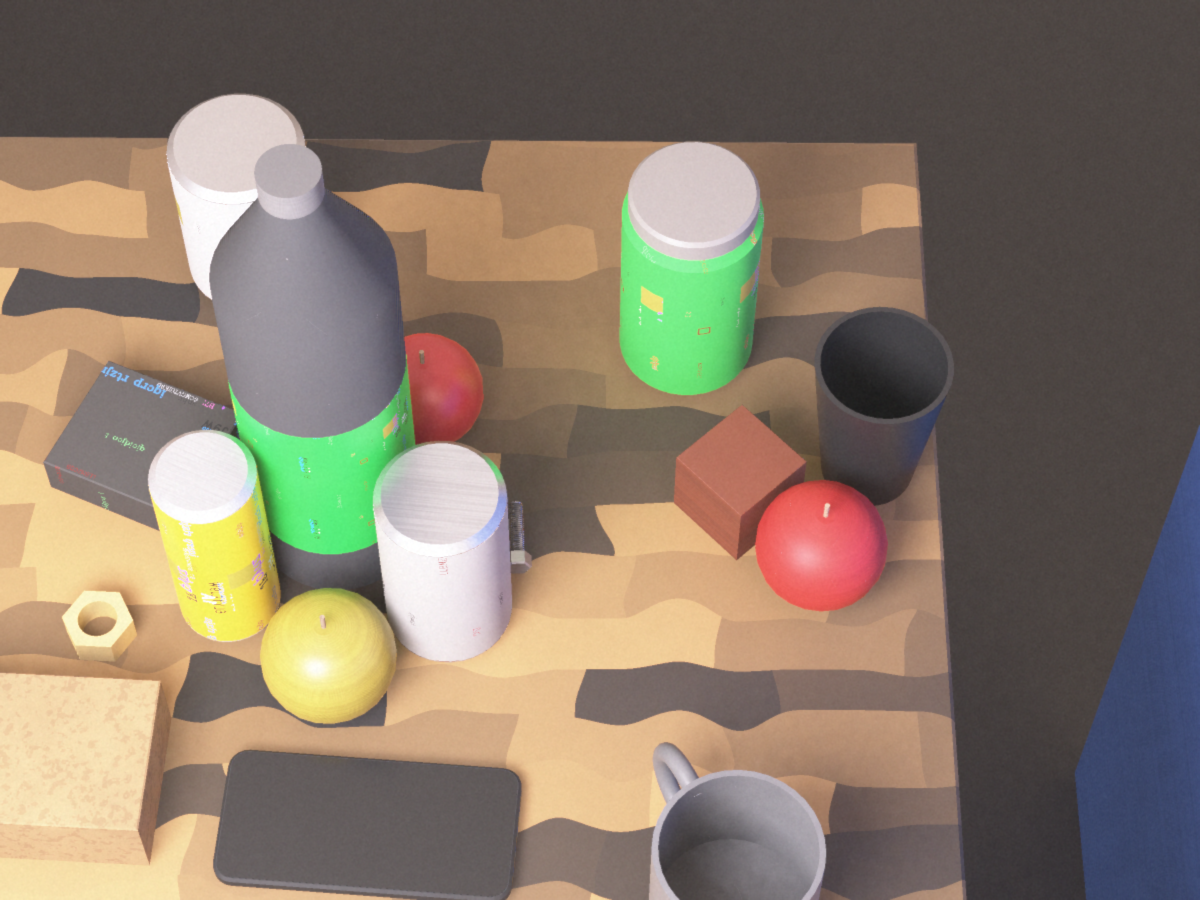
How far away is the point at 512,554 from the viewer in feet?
4.866

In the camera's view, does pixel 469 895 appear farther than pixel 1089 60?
No

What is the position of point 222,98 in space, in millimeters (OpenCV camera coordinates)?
(-204, -190, 1517)

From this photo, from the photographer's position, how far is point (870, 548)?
1.440 metres

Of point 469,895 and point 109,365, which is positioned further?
point 109,365

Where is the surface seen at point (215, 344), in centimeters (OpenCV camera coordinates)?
(-21.5, -5.9, 156.6)

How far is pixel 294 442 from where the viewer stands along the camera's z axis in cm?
135.8

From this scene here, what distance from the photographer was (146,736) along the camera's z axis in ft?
4.565

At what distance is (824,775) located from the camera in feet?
4.697

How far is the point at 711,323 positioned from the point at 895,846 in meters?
0.291

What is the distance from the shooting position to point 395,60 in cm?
282.1

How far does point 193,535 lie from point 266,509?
0.251 feet

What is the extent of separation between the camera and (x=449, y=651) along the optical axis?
144.8cm

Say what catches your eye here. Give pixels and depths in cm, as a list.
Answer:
- cube (735, 479): 146.6 cm
- can (444, 550): 136.1 cm

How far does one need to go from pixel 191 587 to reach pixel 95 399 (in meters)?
0.151

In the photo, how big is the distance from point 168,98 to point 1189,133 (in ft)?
3.335

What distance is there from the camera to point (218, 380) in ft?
5.096

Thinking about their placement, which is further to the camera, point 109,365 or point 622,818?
point 109,365
